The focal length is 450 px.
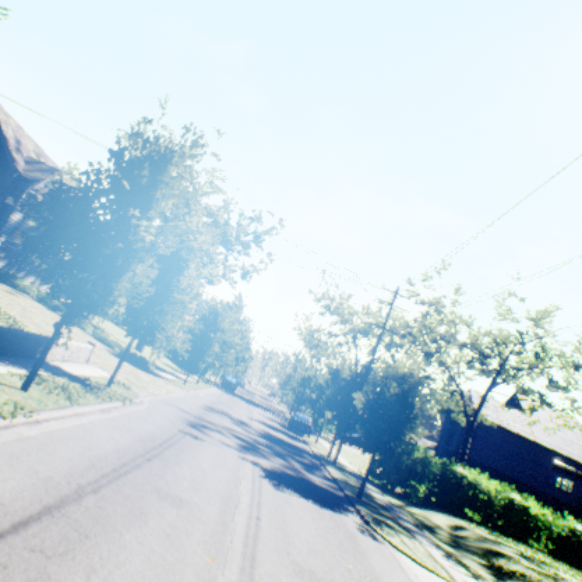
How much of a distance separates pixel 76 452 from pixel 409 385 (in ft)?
48.5

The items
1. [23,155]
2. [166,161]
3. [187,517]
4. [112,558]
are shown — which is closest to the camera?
[112,558]

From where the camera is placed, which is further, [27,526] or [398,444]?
[398,444]

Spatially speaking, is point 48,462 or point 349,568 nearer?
point 48,462

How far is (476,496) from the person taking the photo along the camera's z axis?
31.8 meters

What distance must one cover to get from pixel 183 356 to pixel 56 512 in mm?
47290

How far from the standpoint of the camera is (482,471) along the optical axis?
41.5 m

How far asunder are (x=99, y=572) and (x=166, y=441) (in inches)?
315

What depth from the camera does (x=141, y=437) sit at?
12.0 meters

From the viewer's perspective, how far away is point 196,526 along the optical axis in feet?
26.2

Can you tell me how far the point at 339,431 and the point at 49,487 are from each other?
26728mm

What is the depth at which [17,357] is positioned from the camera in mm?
13123

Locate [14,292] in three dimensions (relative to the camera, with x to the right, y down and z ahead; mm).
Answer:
(-17537, 35, 26647)

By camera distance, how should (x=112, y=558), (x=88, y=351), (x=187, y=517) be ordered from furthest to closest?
(x=88, y=351), (x=187, y=517), (x=112, y=558)

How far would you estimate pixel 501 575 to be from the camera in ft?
62.0

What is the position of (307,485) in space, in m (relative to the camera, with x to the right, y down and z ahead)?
(0.45, 7.03, 17.84)

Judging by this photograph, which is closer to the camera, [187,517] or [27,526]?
[27,526]

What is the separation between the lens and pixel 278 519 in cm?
1101

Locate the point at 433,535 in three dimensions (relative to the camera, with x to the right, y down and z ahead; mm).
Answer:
(5852, 10199, 21446)

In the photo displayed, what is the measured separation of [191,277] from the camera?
1712cm

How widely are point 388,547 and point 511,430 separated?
3225 centimetres

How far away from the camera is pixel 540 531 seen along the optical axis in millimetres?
31622

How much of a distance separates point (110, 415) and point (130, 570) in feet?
25.6
